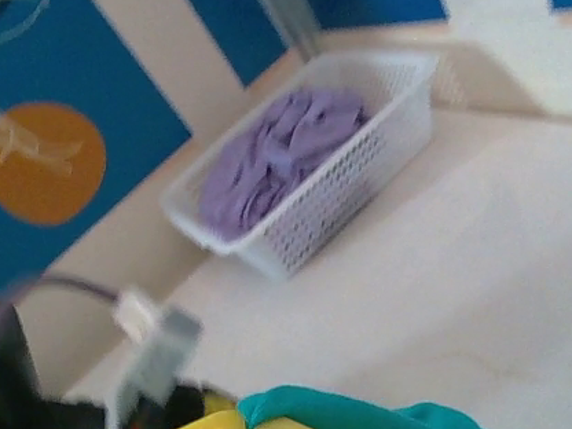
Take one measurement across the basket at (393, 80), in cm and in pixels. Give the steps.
Real size ≈ 35.0 cm
Opposite edges: (210, 250), (415, 52)
Size in pixels = sqrt((415 - 210)^2 + (250 - 52)^2) = 285 px
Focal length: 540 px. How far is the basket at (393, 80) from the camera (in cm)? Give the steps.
Depth = focal length * real size / size in pixels = 540 * 35.0 / 285 = 66.3 cm
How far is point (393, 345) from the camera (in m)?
0.503
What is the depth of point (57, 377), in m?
0.804
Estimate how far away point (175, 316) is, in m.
0.309
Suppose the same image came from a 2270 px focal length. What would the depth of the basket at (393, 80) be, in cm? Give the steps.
Depth = focal length * real size / size in pixels = 2270 * 35.0 / 285 = 278.8 cm
